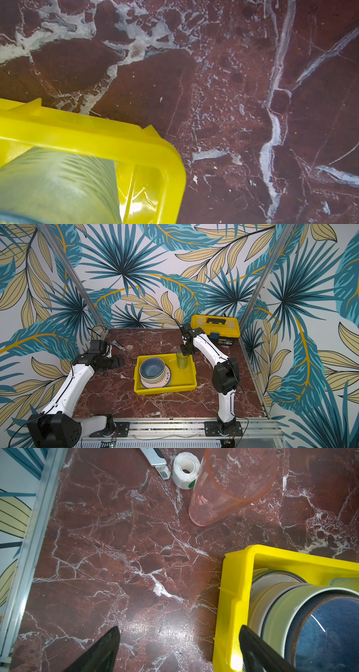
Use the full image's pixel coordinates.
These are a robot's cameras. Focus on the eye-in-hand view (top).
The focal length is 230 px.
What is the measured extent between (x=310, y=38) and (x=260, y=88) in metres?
0.056

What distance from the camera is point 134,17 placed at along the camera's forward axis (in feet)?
0.651

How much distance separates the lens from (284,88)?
0.244 m

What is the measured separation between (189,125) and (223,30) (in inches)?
3.30

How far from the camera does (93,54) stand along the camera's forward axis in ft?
0.639

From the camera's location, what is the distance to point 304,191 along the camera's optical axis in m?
0.270

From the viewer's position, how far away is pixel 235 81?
9.10 inches

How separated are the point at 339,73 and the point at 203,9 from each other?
0.136 metres

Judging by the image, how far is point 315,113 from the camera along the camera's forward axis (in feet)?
0.840

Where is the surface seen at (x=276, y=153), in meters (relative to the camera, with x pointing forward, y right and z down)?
(0.255, 0.089, 0.038)

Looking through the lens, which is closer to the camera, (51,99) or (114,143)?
(114,143)

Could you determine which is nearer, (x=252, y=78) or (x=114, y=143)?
(x=114, y=143)

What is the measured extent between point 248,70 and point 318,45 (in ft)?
0.206

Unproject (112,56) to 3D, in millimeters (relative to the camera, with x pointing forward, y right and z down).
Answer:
(199, -60, -47)

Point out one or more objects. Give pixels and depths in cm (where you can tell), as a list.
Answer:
- greenish translucent tumbler (46,191)
- yellow plastic bin (9,120): 10.0 cm

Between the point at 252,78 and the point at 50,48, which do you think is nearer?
the point at 50,48

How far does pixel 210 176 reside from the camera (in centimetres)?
24.3

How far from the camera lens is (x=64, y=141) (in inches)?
4.27
